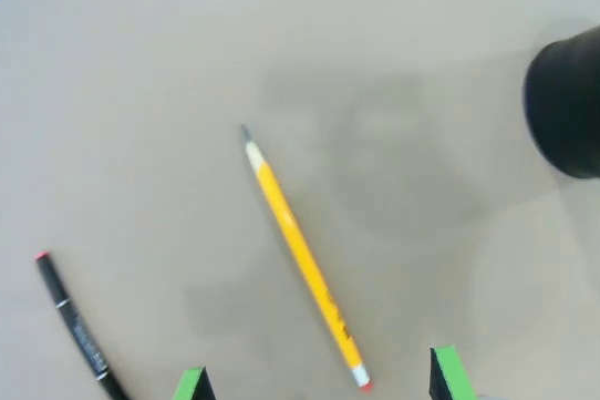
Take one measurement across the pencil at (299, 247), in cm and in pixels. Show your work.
Physical size ≈ 16.4 cm
Opposite edges: (241, 127), (368, 390)
Apparent size = sqrt((368 - 241)^2 + (390 - 127)^2) = 292 px
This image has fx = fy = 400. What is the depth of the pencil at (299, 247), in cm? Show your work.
Depth = focal length * physical size / apparent size = 400 * 16.4 / 292 = 22.5 cm
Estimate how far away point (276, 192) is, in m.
0.200
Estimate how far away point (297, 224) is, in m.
0.205
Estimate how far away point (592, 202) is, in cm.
19.6
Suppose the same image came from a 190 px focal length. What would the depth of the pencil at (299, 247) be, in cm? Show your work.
Depth = focal length * physical size / apparent size = 190 * 16.4 / 292 = 10.7 cm
